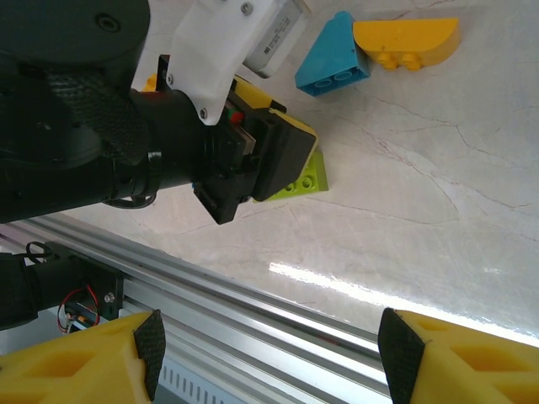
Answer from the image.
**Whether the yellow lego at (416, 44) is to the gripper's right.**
yes

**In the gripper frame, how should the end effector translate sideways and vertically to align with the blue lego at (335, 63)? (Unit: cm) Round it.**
right by 5 / up by 6

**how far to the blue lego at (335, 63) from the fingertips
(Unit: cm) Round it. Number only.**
20

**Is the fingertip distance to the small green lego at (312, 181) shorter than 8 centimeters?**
no

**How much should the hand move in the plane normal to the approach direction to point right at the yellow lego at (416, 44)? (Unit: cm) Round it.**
right by 9 / up by 7

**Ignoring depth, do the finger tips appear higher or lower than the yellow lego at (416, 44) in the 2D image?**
lower

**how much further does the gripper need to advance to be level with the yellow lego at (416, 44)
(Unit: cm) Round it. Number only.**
16

